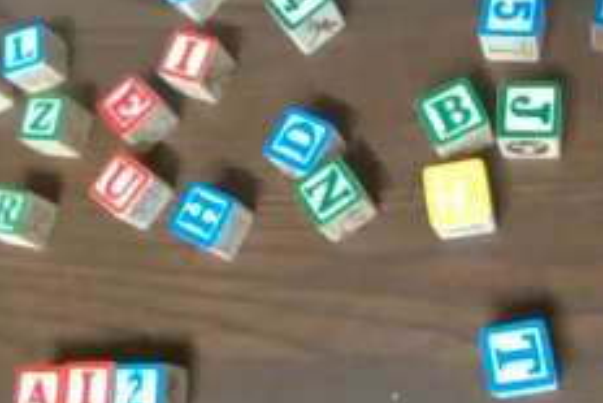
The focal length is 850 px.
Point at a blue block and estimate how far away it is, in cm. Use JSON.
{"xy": [521, 370], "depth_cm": 38.1}
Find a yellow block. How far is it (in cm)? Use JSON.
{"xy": [456, 180], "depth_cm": 41.6}
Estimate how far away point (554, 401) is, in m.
0.401
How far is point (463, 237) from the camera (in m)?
0.438
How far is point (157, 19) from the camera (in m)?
0.542
